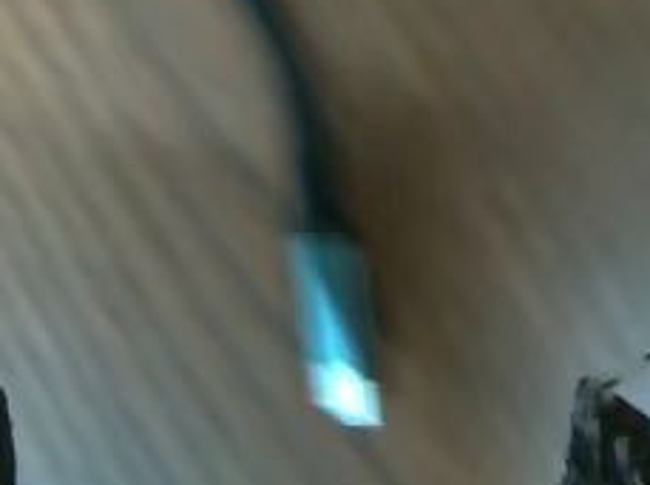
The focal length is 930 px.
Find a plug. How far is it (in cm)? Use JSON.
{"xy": [330, 273], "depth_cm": 14.4}
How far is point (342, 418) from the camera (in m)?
0.15
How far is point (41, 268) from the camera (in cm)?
15.5
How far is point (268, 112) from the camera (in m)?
0.15
